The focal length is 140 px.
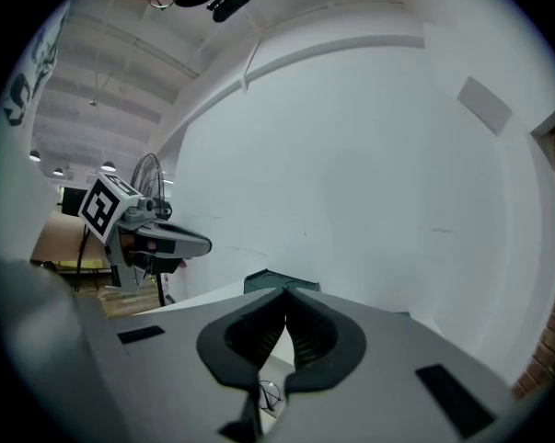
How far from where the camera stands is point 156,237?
143 millimetres

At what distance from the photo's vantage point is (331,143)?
500mm

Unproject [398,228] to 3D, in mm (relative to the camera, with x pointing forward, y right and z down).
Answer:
(368, 396, 26)

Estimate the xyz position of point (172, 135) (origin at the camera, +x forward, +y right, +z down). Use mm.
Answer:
(1640, -1625, -1299)

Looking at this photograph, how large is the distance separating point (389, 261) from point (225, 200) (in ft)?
2.80

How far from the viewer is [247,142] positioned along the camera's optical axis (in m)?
0.76

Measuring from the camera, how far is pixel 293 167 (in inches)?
23.09

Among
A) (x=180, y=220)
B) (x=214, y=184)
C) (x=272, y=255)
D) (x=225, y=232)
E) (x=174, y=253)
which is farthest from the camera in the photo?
(x=180, y=220)

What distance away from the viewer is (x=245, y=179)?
73.8 cm

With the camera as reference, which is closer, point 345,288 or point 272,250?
point 345,288

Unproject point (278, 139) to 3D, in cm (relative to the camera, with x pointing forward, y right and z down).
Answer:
(63.9, 0.2, -41.6)

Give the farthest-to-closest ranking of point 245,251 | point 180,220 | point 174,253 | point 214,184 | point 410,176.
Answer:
1. point 180,220
2. point 214,184
3. point 245,251
4. point 410,176
5. point 174,253

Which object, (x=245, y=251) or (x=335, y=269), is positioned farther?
(x=245, y=251)

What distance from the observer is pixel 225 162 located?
0.85 meters

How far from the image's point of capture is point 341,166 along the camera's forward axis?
478mm

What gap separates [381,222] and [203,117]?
1.78m

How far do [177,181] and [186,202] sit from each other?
1.436 ft

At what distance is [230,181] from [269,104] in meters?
0.54

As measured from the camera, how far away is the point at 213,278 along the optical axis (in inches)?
33.57

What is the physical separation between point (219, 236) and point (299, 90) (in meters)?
0.98

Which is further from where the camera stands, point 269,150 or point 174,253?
point 269,150

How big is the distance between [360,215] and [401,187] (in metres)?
0.18

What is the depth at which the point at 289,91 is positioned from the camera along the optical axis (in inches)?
24.70
